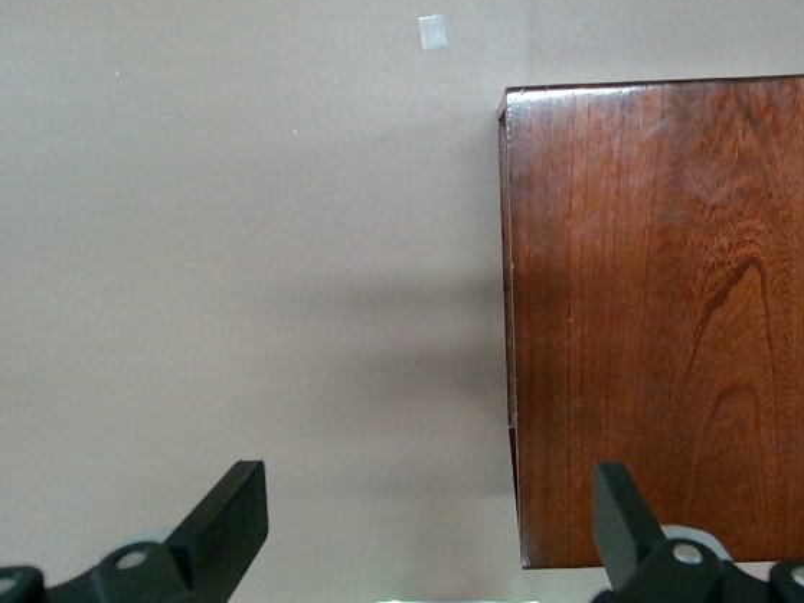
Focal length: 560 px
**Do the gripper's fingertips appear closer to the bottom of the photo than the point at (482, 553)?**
No

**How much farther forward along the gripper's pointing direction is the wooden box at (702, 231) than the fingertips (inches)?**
8.0in

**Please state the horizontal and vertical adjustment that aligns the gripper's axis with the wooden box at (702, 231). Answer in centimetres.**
Right by 16.3cm, then up by 6.5cm

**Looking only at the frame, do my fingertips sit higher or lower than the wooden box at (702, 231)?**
Lower

